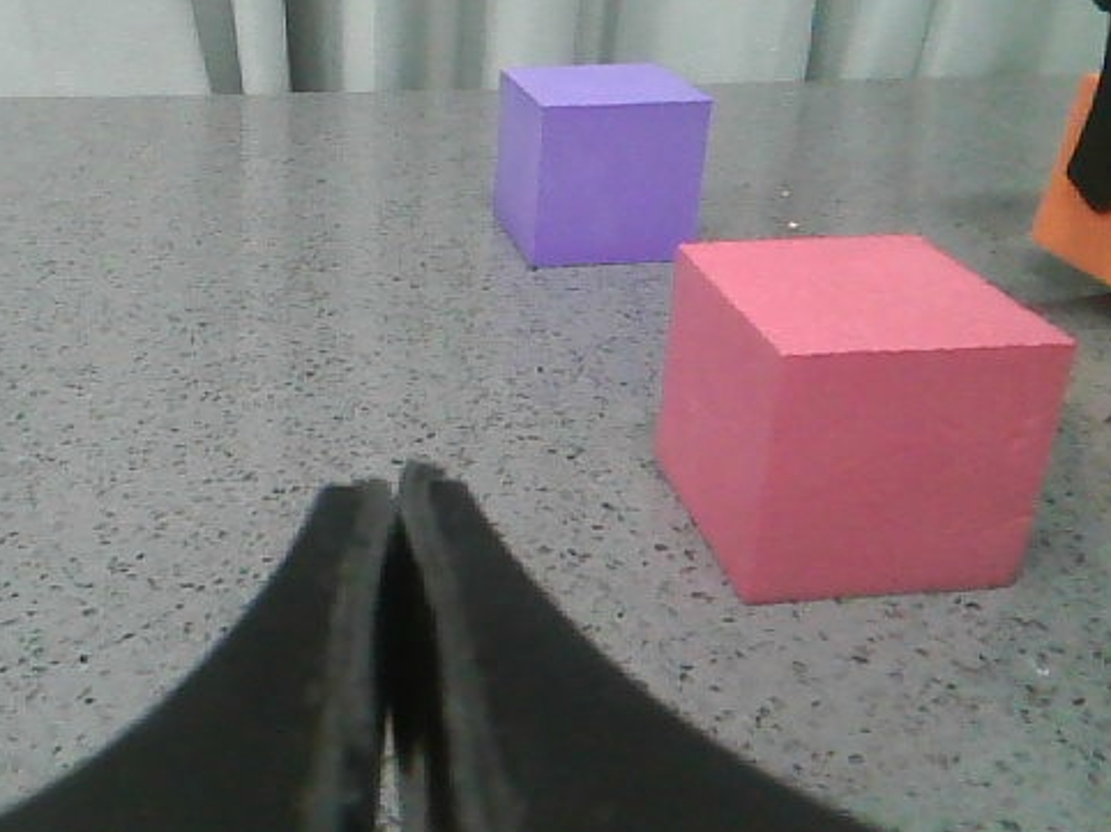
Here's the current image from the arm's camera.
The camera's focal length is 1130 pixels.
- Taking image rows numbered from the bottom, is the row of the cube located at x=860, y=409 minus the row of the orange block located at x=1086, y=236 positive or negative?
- negative
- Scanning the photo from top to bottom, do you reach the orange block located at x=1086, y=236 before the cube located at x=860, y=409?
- yes
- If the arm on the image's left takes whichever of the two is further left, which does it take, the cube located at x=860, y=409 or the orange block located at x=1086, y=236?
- the cube
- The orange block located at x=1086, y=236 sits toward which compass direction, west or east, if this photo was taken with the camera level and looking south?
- west
